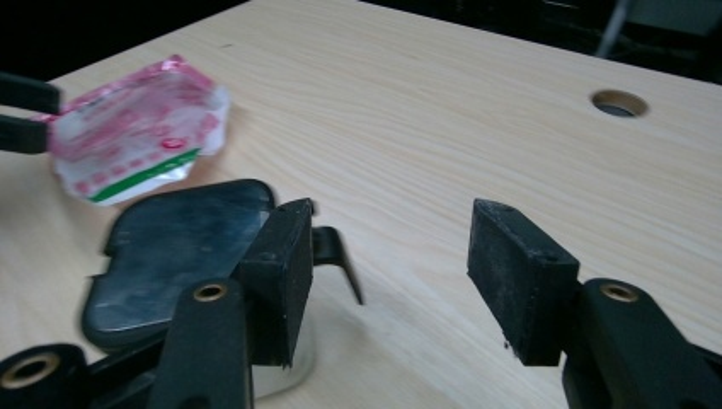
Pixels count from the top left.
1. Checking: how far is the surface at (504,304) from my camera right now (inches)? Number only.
3
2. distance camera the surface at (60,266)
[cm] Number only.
26
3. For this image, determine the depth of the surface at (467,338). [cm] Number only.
21
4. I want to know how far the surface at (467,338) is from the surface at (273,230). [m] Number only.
0.16
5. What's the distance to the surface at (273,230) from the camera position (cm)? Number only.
8
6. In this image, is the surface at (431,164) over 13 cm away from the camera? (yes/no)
Yes.
